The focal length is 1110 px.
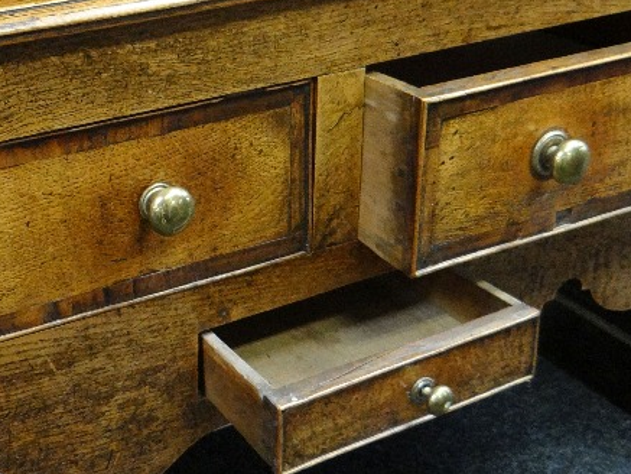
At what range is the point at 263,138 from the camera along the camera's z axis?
2.53 feet

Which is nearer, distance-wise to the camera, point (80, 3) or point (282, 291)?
point (80, 3)

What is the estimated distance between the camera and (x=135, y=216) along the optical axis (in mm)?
727

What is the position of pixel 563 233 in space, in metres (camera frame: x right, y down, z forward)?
(0.20, -0.01, 0.96)

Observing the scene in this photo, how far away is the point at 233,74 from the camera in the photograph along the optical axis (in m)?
0.73

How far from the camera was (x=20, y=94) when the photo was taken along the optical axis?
0.64 meters

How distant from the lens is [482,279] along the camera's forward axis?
3.20 feet

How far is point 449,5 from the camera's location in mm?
827

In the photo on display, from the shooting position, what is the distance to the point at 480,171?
82cm

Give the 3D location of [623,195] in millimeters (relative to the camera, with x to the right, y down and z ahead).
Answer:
(244, -35, 939)

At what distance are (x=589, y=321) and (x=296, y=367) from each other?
910 mm

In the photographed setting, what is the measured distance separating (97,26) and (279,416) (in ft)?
0.94

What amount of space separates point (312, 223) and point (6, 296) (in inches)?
9.4

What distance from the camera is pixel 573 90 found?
0.85 meters

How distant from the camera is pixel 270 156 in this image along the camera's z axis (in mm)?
782

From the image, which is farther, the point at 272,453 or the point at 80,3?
the point at 272,453

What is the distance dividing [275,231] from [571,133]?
237 millimetres

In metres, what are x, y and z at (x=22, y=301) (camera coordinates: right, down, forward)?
(-0.19, 0.04, 0.70)

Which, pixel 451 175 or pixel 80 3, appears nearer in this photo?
pixel 80 3

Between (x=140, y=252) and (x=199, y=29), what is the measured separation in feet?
0.51

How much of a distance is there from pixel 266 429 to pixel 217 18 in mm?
278
